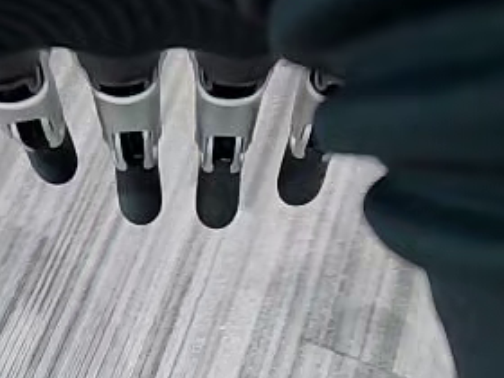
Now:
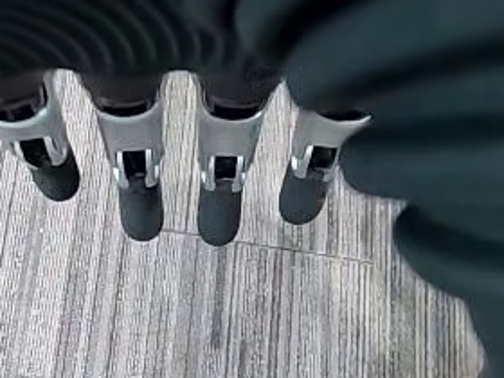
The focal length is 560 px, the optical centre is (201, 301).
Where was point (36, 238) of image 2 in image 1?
[217, 334]
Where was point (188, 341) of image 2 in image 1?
out of view
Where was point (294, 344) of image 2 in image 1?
out of view
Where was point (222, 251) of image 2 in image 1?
out of view
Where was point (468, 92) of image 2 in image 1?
on the gripper
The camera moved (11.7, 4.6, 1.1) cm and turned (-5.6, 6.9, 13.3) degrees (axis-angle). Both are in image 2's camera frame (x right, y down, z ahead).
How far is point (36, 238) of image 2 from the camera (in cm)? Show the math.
In image 1: (217, 334)
Lens distortion: small
Corrected for the turn = (217, 334) rotated by (5.6, -6.9, -13.3) degrees = (151, 283)
Shift in x = 151 - 36 = 115 px
Pixels from centre = 151 - 201 = -50 px
Depth = (focal length * move right - pixels from centre * move ahead) / shift = (560 * 11.7 - (-50) * 1.1) / 115 = (6552 - (-55)) / 115 = 6607 / 115 = 57.5 cm
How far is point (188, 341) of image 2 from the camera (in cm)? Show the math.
In image 1: out of view, so can't triangulate
Depth by eye ≈ 58.6 cm
